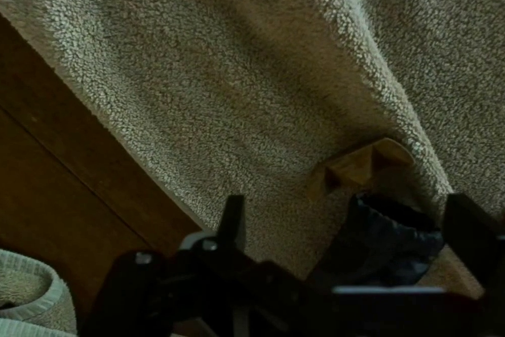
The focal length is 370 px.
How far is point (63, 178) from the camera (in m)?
0.286
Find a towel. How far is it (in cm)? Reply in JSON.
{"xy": [46, 302], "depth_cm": 31.0}
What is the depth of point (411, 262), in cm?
24.9
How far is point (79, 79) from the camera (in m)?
0.240
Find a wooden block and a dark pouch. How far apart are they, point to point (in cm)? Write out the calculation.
Wooden block: at (356, 169), depth ≈ 25.3 cm
Dark pouch: at (375, 249), depth ≈ 24.3 cm
Offset in the image plane ≈ 5.3 cm
Depth offset = 25.3 - 24.3 = 1.0 cm
Distance = sqrt(offset in the image plane^2 + depth offset^2) = sqrt(5.3^2 + 1.0^2) = 5.4 cm
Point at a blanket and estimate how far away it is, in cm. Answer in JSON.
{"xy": [265, 104], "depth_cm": 25.6}
